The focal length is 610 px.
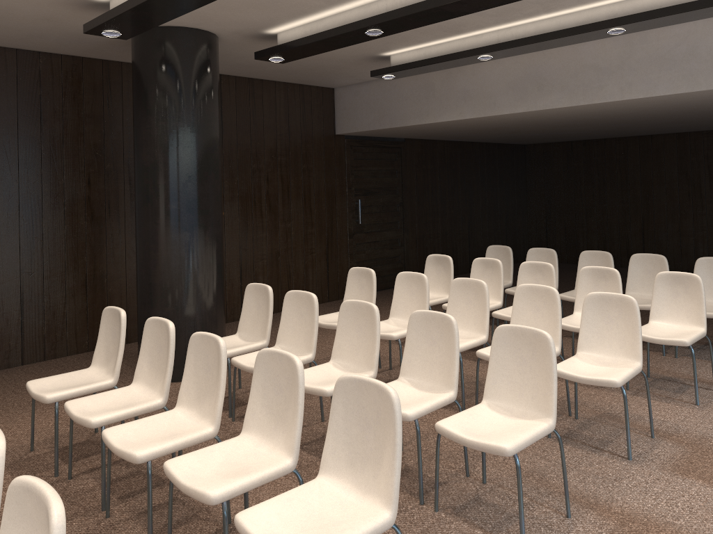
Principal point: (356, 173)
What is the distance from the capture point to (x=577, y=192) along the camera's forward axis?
1210cm

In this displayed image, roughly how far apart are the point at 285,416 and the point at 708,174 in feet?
32.7

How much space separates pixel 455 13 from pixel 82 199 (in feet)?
14.5

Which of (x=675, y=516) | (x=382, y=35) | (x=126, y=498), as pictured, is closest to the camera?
(x=675, y=516)

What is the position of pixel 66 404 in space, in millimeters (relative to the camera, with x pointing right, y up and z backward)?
(-1667, -1332, -3507)

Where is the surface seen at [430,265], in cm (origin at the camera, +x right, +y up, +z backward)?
(83, -103, -679)

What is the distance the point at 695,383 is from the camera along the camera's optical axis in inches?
176

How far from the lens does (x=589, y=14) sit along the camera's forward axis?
5271 millimetres

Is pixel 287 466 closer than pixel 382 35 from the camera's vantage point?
Yes

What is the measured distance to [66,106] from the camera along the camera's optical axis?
641 cm

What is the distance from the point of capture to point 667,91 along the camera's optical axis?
19.0 feet

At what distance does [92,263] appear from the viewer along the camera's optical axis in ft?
21.4

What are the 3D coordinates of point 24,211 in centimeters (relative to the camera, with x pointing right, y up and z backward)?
(-331, -38, -609)

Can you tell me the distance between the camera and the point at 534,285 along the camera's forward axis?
15.1 feet

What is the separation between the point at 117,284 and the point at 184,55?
9.25 ft

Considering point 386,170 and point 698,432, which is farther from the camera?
point 386,170

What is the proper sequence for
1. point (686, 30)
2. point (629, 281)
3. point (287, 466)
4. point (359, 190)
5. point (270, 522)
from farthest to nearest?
point (359, 190) → point (629, 281) → point (686, 30) → point (287, 466) → point (270, 522)

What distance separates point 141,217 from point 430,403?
328 centimetres

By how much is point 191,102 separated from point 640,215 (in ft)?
29.4

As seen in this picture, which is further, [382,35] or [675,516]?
[382,35]

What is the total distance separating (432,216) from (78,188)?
6.02 meters

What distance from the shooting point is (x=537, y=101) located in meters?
6.75

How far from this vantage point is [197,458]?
2.75m
